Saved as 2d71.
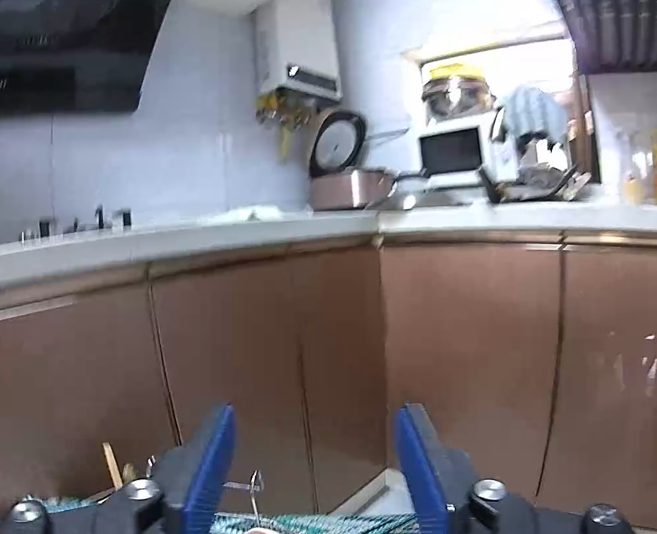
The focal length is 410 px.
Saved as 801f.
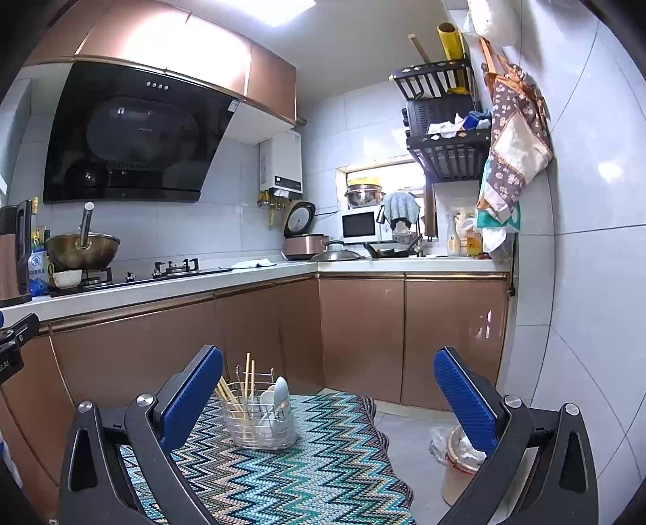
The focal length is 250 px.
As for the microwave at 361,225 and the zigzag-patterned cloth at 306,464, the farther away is the microwave.
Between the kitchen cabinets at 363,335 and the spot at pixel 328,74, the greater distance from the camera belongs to the spot at pixel 328,74.
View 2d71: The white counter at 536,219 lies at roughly 75 cm from the camera.
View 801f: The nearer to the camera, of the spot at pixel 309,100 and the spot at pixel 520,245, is the spot at pixel 520,245.
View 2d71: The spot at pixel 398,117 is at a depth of 154 cm.
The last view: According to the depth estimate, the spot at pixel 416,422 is 102 cm from the camera.
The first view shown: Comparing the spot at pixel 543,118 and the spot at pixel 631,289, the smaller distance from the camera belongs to the spot at pixel 631,289.
